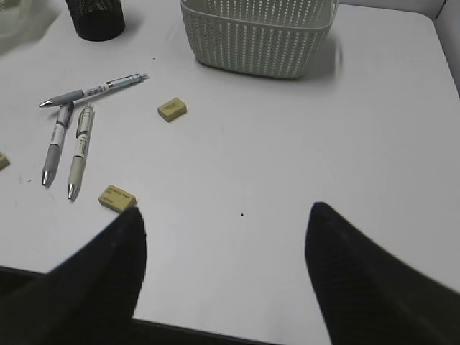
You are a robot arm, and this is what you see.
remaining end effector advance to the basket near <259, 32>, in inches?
14.6 in ahead.
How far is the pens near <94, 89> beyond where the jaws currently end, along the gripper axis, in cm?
About 36.4 cm.
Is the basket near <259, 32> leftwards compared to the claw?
No
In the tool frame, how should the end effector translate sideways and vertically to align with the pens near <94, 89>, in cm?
The gripper should go 16.7 cm to the left and 3.6 cm down.
